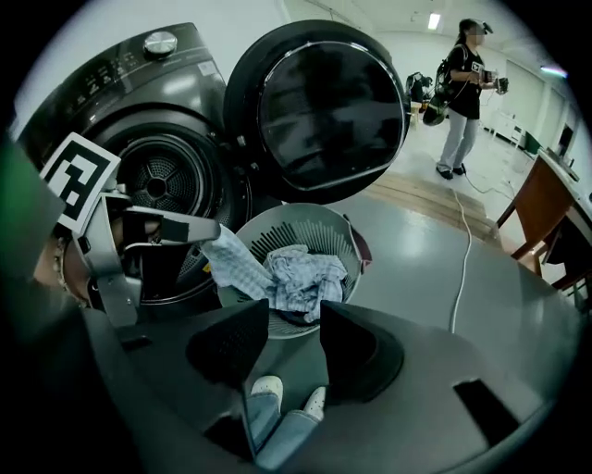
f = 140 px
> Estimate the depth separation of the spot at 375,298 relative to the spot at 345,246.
The spot at 375,298 is farther by 65mm.
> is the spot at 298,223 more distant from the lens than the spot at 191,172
No
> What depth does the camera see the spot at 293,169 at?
Maybe 295mm.
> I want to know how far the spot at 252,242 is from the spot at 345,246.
Just about 287mm.
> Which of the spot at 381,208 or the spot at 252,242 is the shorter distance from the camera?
It's the spot at 252,242.
